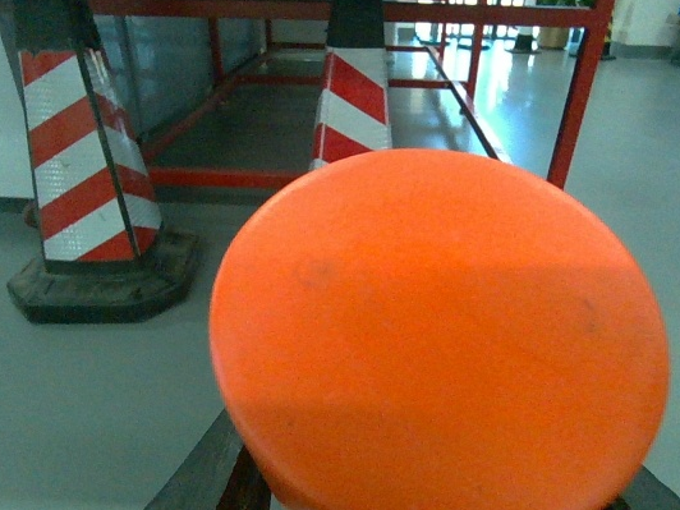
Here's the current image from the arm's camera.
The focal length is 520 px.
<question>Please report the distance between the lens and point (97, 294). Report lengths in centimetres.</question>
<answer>103.7 cm</answer>
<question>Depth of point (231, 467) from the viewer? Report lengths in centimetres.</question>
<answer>7.1 cm</answer>
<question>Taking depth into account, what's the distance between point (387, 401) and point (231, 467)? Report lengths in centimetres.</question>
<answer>2.3 cm</answer>
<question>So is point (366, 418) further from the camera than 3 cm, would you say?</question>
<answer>yes</answer>
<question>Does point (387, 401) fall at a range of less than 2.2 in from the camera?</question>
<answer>no</answer>
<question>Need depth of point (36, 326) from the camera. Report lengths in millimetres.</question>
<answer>1043 mm</answer>
